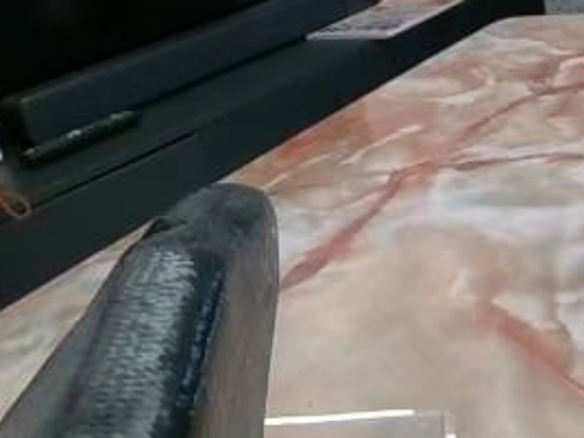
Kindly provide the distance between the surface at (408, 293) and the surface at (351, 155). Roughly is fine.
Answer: About 0.20 metres.
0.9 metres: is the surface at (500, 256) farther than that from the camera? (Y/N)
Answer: N.
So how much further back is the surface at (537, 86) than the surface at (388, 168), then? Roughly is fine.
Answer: About 0.08 metres.
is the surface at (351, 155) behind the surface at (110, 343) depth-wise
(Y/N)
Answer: Y.
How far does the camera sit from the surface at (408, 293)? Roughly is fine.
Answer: About 0.38 metres.
